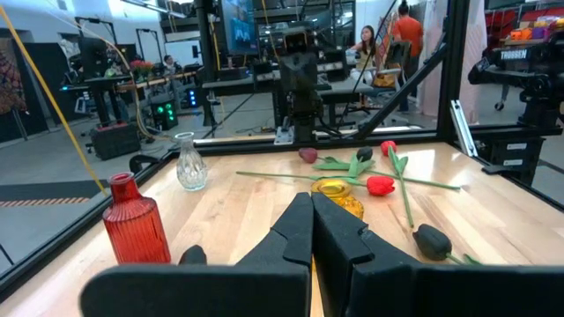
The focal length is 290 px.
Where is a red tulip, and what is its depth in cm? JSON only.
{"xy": [381, 187], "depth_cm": 48.5}
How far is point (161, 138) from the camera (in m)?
4.320
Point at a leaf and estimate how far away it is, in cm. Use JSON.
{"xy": [353, 168], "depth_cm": 58.9}
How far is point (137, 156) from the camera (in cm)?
70.6
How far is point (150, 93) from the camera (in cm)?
488.5
